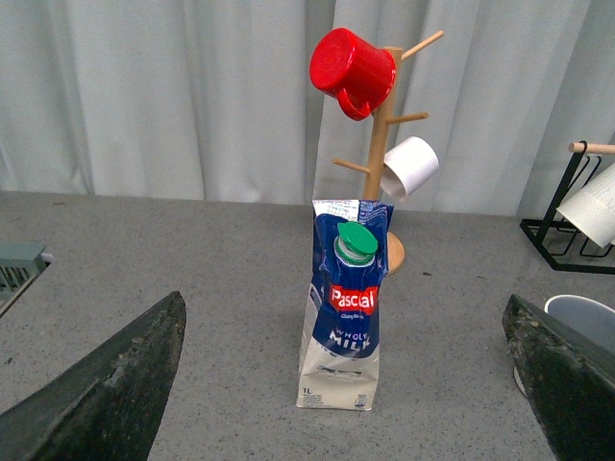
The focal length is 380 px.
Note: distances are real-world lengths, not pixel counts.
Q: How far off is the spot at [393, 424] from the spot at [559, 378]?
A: Approximately 0.326 m
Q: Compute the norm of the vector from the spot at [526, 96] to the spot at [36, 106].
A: Approximately 0.785 m
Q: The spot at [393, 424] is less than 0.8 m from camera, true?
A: Yep
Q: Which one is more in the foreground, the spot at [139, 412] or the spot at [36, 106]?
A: The spot at [139, 412]
